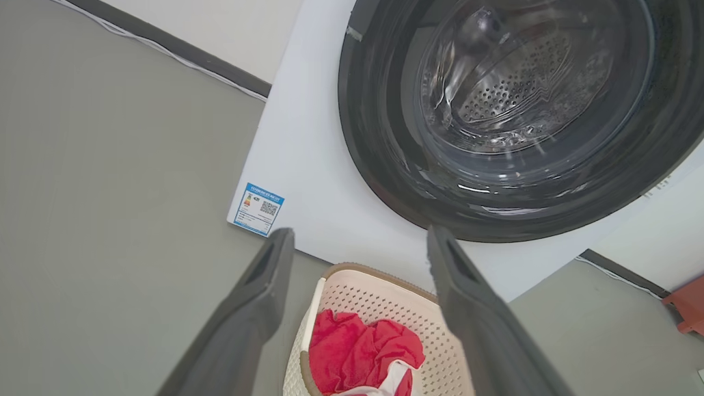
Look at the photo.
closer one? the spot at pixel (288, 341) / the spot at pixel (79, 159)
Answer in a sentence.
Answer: Of the two, the spot at pixel (288, 341) and the spot at pixel (79, 159), the one nearest the camera is the spot at pixel (288, 341).
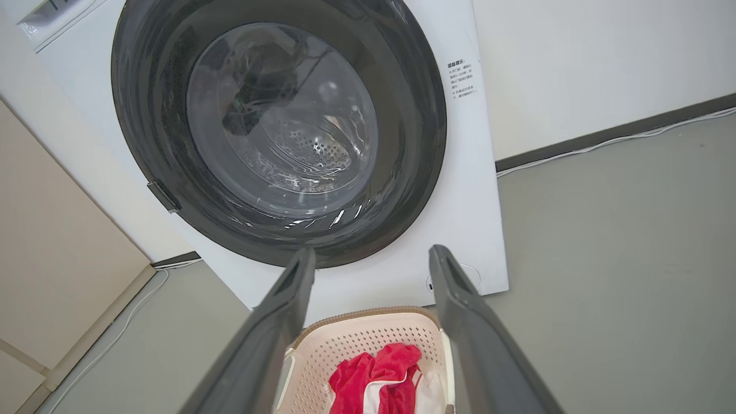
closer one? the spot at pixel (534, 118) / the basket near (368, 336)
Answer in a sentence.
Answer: Of the two, the spot at pixel (534, 118) and the basket near (368, 336), the one nearest the camera is the basket near (368, 336).
